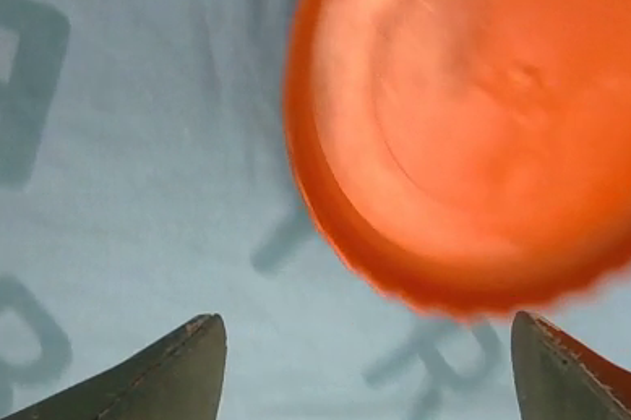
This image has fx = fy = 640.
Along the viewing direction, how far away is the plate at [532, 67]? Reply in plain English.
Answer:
In camera coordinates, the plate at [532, 67] has a depth of 217 millimeters.
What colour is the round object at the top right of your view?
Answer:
Bright orange.
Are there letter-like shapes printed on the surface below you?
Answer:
Yes, there are.
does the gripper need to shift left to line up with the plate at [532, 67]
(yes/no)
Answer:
No
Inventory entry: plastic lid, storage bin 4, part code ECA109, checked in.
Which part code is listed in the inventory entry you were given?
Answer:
The part code listed is ECA109.
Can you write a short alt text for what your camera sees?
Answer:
A round plastic item, partly out of frame, lies above a printed cloth with two gripper fingertips at the bottom edge.
